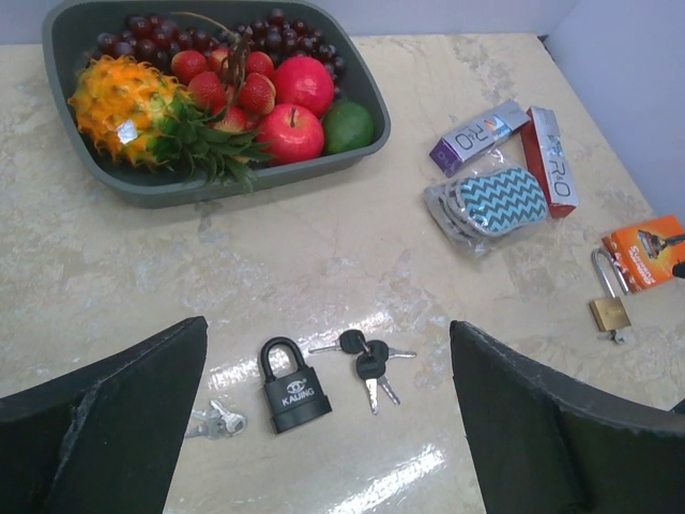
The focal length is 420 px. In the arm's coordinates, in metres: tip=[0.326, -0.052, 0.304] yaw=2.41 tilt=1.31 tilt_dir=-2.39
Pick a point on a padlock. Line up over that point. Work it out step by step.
Padlock: at (295, 396)
Where the gripper would land: (247, 412)
Offset right in the image ≈ 0.041 m
Offset up in the image ≈ 0.013 m
Image right, in the arm's axes = (cos(yaw), sin(yaw)) = (cos(2.41), sin(2.41)) = (-0.744, 0.668)
Image up, in the arm's axes = (-sin(yaw), cos(yaw)) = (-0.668, -0.744)
Move = offset right · image right + offset up · image up = 0.041 · (-0.744, 0.668) + 0.013 · (-0.668, -0.744) = (-0.039, 0.018) m
New position = tip + move = (0.326, -0.052) + (-0.039, 0.018) = (0.287, -0.034) m
Length of the move = √((-0.039)² + 0.018²) = 0.043 m
Already lined up (within 0.02 m)? 0.043 ≥ 0.02, so no
